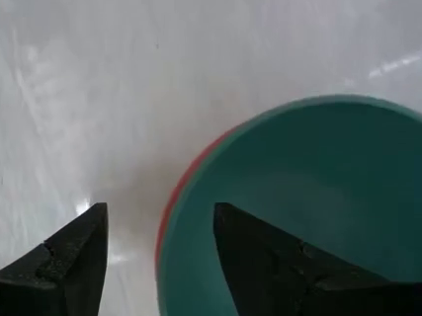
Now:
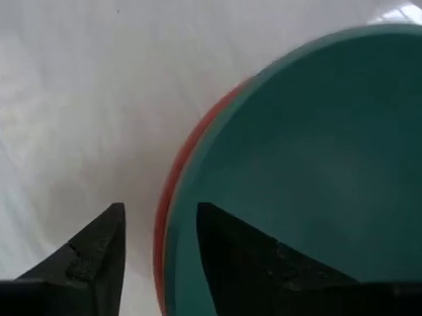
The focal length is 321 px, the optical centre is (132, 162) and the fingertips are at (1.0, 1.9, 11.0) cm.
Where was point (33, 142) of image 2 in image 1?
[70, 138]
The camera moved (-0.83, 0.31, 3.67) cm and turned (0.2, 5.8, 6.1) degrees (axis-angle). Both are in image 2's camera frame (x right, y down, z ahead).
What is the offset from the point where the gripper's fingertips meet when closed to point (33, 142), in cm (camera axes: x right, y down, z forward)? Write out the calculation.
Match in image 1: (70, 138)
Lens distortion: small
Corrected for the turn = (70, 138) rotated by (-0.2, -5.8, -6.1) degrees = (33, 147)
Shift in y = 147 - 142 = 5 px, too small to triangulate
Depth ~ 19.6 cm
Right of the camera = (x - centre x) * depth / focal length = (33 - 132) * 19.6 / 321 = -6.0 cm
Down from the camera = (y - centre y) * depth / focal length = (142 - 162) * 19.6 / 321 = -1.2 cm
From the fingertips = (right, down, depth) - fingertips = (-6.0, -1.2, 19.6) - (1.0, 1.9, 11.0) = (-7.0, -3.1, 8.6) cm
If I closed now, would that point be between the fingertips? no
